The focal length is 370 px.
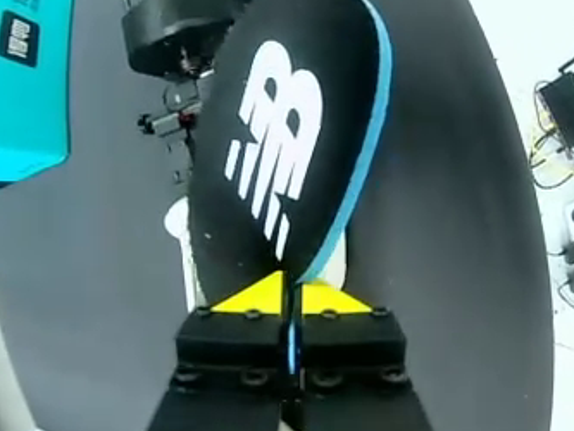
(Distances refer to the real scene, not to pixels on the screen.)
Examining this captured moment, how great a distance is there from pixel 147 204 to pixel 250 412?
27.5 cm

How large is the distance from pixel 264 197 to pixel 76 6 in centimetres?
41.8

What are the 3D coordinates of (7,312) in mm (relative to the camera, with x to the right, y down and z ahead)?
(-420, 174, 422)

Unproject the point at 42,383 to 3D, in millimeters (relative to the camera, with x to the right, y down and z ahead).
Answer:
(-352, 270, 406)

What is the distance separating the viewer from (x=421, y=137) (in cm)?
23.8

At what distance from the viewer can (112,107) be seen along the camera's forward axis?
0.32 m

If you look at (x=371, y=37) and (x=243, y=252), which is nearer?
(x=371, y=37)

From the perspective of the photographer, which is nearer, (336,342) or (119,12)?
(336,342)

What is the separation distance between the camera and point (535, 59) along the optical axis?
0.72m

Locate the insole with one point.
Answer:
(290, 126)

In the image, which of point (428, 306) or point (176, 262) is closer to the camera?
point (428, 306)

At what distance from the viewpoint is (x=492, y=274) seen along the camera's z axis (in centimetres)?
22.9

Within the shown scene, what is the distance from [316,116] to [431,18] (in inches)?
7.56

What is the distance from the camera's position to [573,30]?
0.69 metres

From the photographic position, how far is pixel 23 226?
0.39 m

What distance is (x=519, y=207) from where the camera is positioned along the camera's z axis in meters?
0.22

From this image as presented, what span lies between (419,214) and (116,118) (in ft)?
0.95

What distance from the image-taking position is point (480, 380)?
0.23 meters
